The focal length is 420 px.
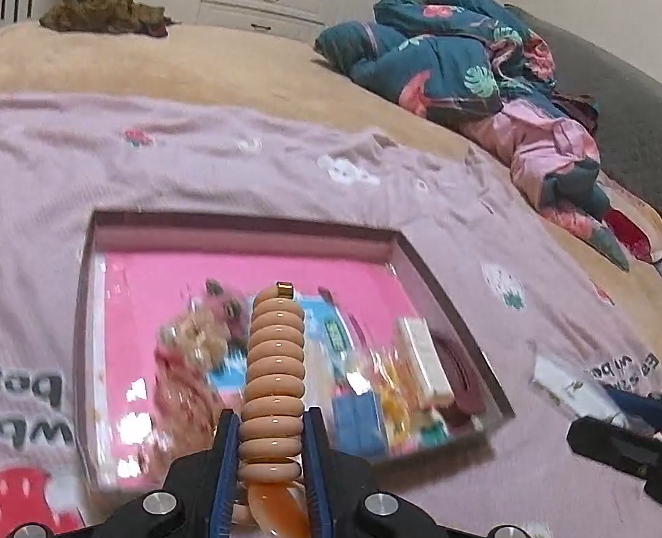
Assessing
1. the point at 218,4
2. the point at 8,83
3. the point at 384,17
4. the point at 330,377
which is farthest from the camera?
the point at 218,4

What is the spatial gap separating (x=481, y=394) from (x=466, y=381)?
0.055ft

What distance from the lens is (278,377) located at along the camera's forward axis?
4.55 inches

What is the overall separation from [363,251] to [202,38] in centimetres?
111.6

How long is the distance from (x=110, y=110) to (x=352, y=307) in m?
0.426

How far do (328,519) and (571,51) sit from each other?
7.300 feet

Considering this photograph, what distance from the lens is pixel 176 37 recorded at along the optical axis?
1116 millimetres

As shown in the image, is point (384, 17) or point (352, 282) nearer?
point (352, 282)

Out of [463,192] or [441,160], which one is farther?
[441,160]

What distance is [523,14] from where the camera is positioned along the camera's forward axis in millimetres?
1844

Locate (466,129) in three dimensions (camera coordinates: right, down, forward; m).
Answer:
(0.398, -0.409, 1.146)

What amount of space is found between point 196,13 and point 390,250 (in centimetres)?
235.9

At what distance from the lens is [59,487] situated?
17.0 centimetres

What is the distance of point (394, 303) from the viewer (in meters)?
0.404

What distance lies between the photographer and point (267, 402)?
110 mm

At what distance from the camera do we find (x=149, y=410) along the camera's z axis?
0.229 meters

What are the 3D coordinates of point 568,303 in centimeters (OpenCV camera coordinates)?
(33.7, 3.7, 52.9)

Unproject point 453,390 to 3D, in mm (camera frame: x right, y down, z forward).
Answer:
(98, 92, 314)

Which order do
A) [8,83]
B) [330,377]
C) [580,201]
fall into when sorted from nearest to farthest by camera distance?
1. [330,377]
2. [8,83]
3. [580,201]

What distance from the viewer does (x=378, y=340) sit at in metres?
0.351

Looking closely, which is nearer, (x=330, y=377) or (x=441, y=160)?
(x=330, y=377)

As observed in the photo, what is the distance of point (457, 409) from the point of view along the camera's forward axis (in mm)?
303

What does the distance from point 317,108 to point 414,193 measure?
0.356 m
